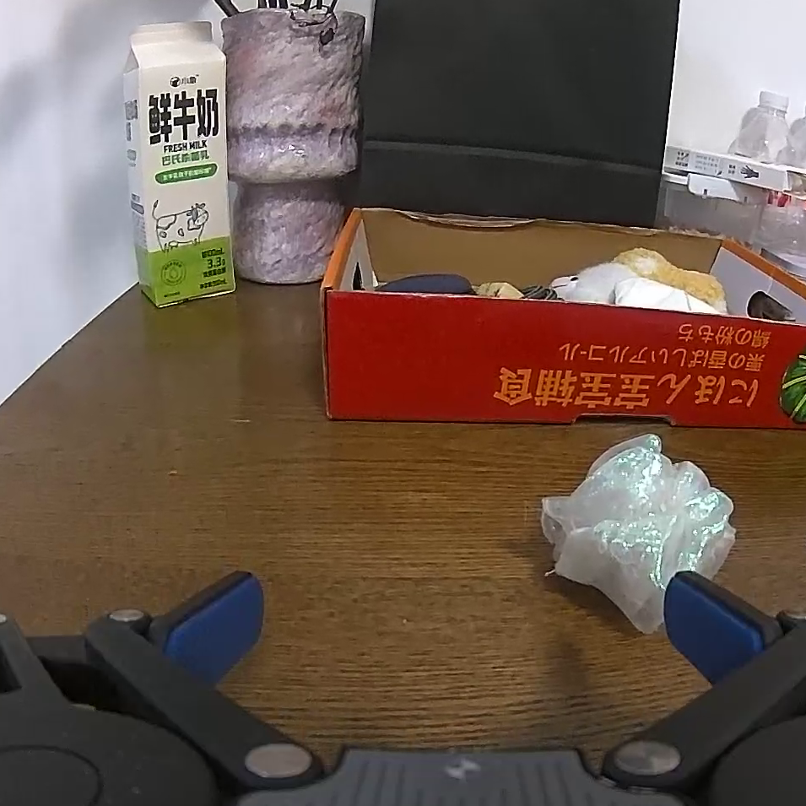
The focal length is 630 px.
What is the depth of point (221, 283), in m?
0.490
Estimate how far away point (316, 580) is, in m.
0.224
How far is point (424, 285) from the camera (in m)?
0.390
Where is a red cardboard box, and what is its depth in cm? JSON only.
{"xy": [595, 366], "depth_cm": 31.9}
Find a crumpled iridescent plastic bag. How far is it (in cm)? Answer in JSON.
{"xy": [637, 527], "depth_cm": 19.1}
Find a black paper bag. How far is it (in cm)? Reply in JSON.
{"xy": [519, 71], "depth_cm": 45.2}
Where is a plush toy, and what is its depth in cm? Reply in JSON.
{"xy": [643, 289], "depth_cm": 40.3}
